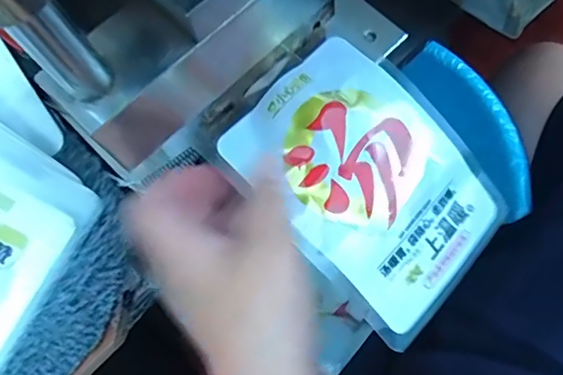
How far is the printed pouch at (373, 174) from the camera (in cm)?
33.0
